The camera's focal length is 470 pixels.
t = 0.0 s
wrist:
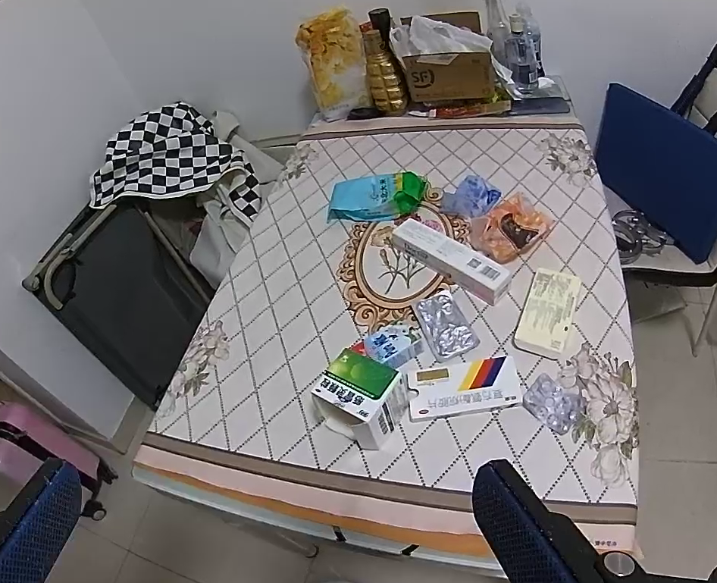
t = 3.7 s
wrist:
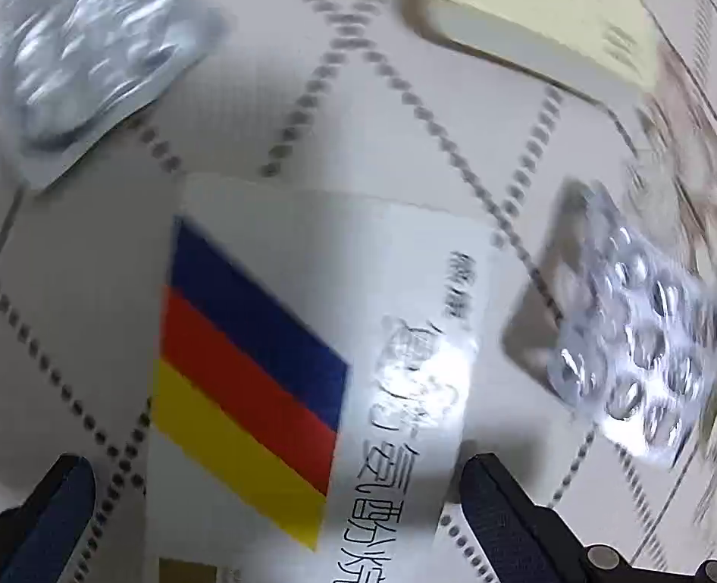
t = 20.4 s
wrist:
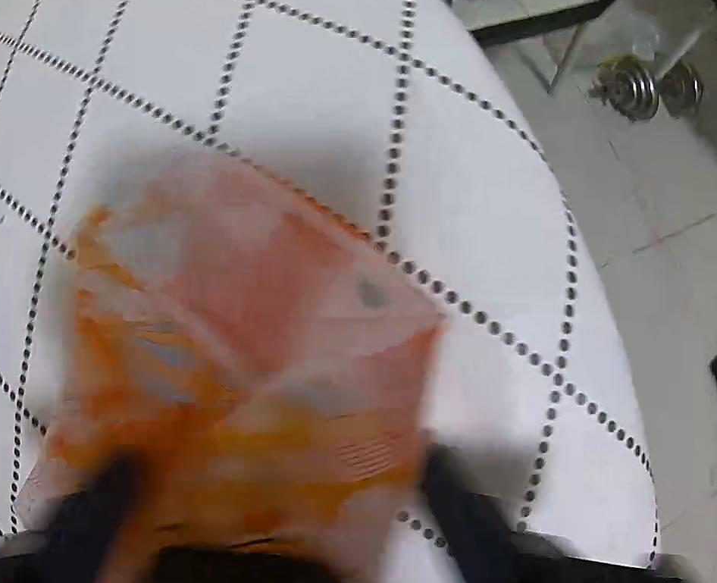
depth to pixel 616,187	91.4 cm
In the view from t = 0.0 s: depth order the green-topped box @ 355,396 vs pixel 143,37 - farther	pixel 143,37
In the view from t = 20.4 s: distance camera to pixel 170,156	13.9 cm
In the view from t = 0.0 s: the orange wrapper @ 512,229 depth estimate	72.2 cm
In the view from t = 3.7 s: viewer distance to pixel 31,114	7.8 cm
